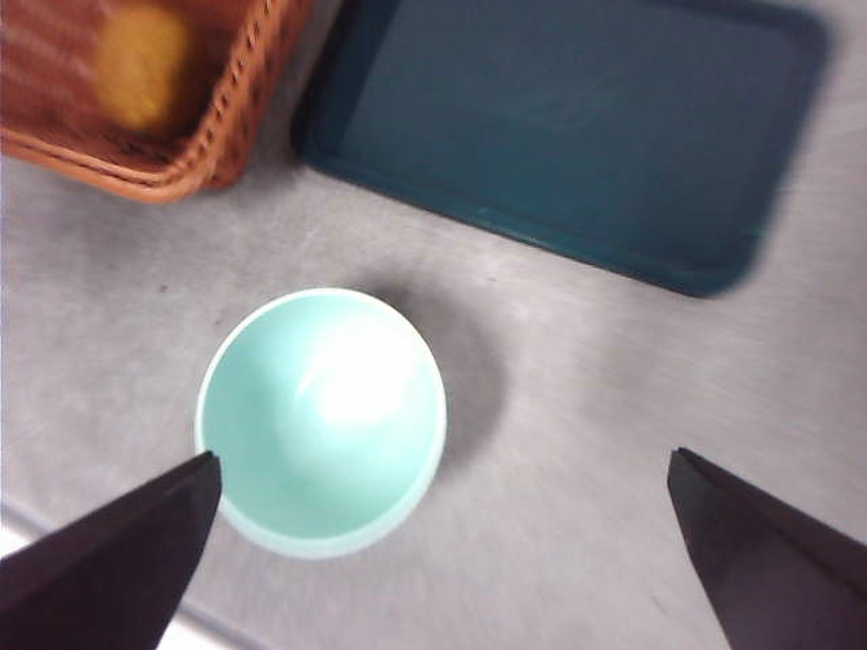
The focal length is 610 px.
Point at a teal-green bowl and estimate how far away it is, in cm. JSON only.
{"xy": [320, 409], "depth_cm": 33.5}
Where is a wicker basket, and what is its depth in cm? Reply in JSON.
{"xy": [56, 127], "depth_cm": 38.6}
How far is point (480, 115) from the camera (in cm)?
34.4
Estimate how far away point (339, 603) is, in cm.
31.8
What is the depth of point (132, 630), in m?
0.10
